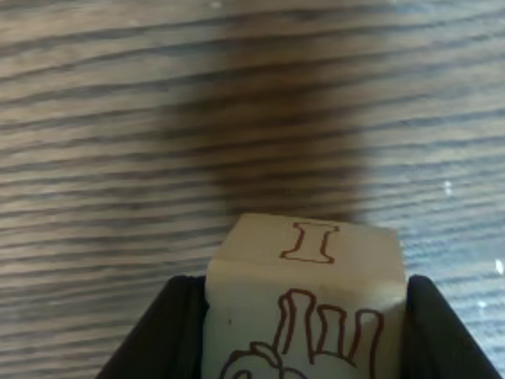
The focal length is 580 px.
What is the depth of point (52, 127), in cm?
13.3
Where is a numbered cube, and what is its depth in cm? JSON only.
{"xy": [304, 290], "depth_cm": 8.4}
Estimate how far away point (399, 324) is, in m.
0.08
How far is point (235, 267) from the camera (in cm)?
8.7
